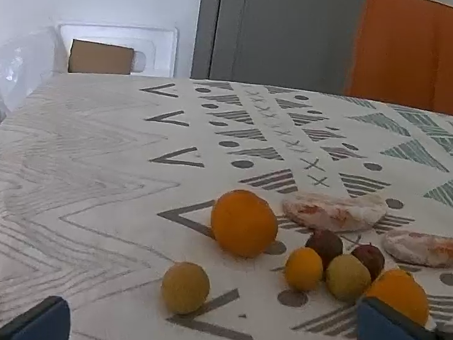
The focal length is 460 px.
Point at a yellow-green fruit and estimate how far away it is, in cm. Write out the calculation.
Position in the image: (347, 277)
Opposite edges: (331, 294), (360, 262)
Size in pixels = √((360 - 331)² + (294 - 262)²) = 43 px
Actual size ≈ 2.5 cm
Distance = focal length · actual size / size in pixels = 460 · 2.5 / 43 = 26.7 cm
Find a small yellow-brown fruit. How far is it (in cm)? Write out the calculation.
Position in the image: (302, 272)
Opposite edges: (297, 289), (311, 248)
Size in pixels = √((311 - 297)² + (289 - 248)²) = 43 px
Actual size ≈ 2.5 cm
Distance = focal length · actual size / size in pixels = 460 · 2.5 / 43 = 26.7 cm
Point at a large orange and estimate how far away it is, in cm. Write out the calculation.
Position in the image: (244, 222)
Opposite edges: (217, 199), (266, 248)
Size in pixels = √((266 - 217)² + (248 - 199)²) = 69 px
Actual size ≈ 4.2 cm
Distance = focal length · actual size / size in pixels = 460 · 4.2 / 69 = 28.0 cm
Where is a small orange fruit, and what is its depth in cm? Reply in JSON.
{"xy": [394, 288], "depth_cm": 22.7}
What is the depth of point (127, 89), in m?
0.501
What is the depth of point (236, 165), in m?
0.368
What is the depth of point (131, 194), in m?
0.317
